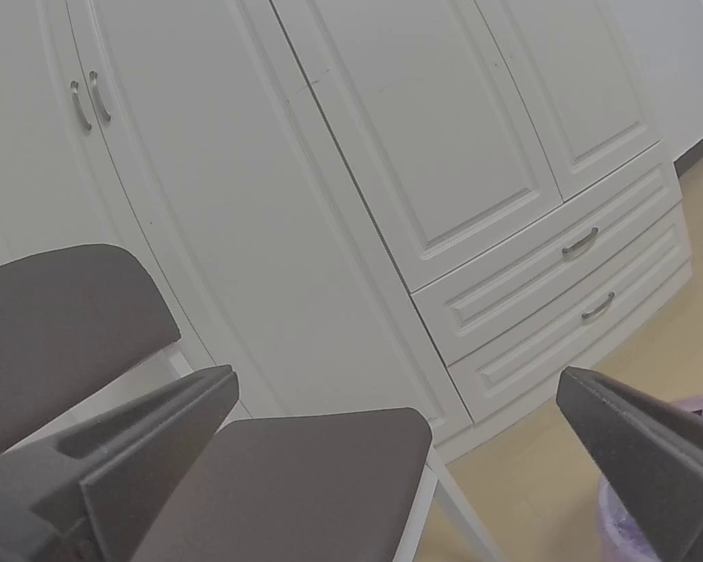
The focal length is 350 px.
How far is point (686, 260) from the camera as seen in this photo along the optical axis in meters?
0.768

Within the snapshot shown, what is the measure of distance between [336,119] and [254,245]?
10.85 inches

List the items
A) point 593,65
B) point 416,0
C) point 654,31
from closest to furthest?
point 416,0, point 593,65, point 654,31

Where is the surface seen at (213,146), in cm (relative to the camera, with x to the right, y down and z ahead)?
(-25.6, -23.2, 59.3)

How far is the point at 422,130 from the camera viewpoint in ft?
2.033

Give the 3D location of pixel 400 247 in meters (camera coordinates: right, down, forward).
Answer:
(0.092, -0.063, 0.670)

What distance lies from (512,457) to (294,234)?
26.81 inches

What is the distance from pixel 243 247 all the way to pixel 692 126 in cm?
221.8

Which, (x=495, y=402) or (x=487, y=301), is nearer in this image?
(x=487, y=301)

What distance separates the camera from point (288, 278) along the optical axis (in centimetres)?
66.5

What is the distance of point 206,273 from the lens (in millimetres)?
649

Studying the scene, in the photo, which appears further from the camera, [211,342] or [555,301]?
[555,301]

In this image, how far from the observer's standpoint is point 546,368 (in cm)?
77.9

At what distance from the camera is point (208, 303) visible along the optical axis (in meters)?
0.664

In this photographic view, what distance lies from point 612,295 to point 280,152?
0.835m

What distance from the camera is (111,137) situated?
56.9 cm

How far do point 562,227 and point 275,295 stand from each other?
2.020 ft

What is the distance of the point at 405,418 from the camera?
40.0 centimetres

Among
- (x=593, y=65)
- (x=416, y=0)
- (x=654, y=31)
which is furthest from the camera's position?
(x=654, y=31)

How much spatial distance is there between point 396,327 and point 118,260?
19.99 inches

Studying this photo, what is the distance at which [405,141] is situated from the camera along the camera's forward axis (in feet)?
2.041

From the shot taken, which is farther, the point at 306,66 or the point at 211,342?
the point at 211,342

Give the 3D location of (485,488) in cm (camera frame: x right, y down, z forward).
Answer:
(27.3, 46.5, 70.9)
